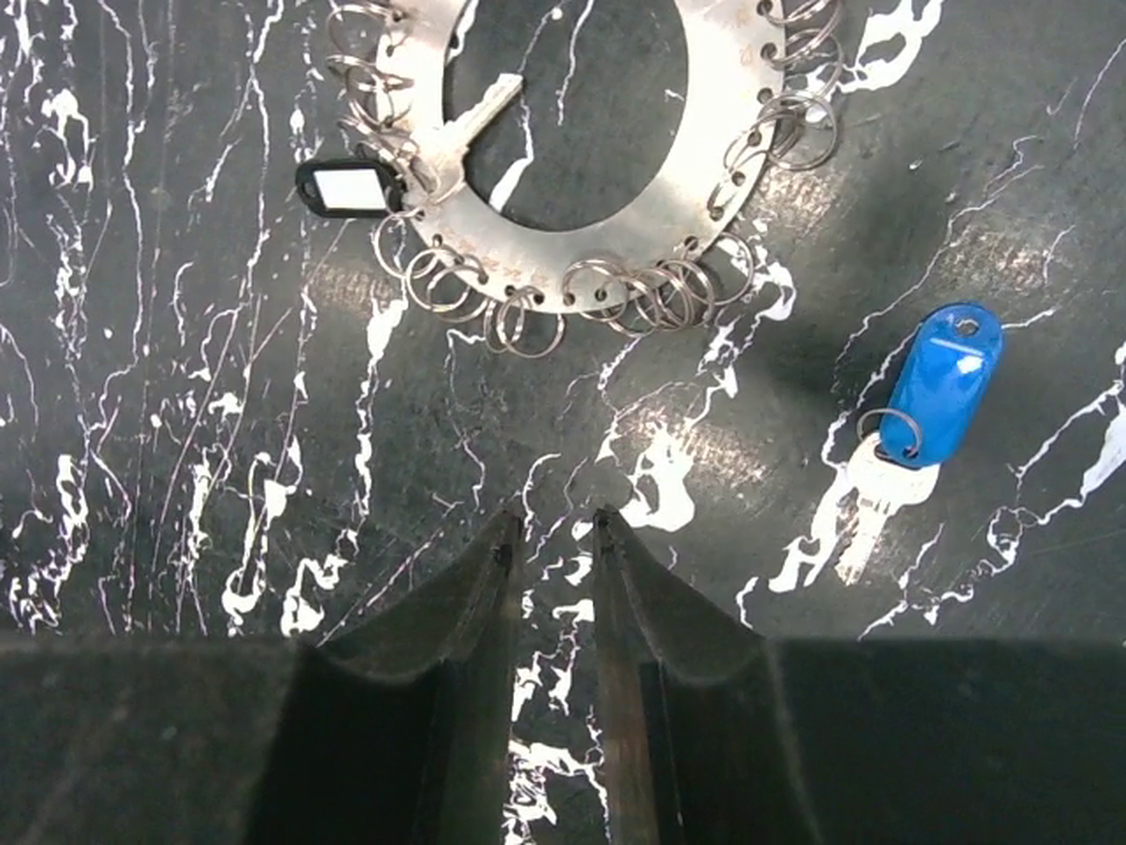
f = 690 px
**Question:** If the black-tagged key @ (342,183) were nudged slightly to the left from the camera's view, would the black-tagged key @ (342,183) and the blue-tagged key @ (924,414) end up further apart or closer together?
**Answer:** further apart

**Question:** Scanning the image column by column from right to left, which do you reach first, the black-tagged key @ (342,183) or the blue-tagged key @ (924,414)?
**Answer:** the blue-tagged key

